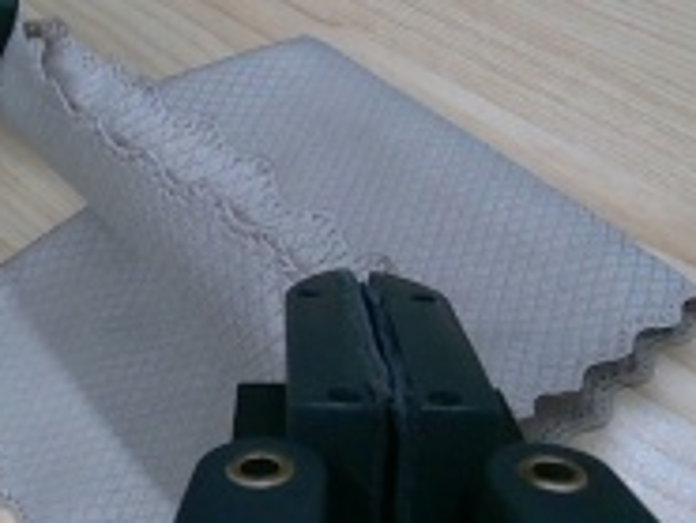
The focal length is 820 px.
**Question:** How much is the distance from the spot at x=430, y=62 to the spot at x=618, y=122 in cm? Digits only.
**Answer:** 5.4

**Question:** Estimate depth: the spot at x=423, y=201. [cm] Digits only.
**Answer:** 18.5

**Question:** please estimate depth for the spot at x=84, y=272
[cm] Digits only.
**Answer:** 19.2

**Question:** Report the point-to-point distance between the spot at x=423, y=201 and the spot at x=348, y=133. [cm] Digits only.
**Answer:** 3.1

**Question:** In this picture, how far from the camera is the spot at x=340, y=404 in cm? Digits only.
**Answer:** 7.5

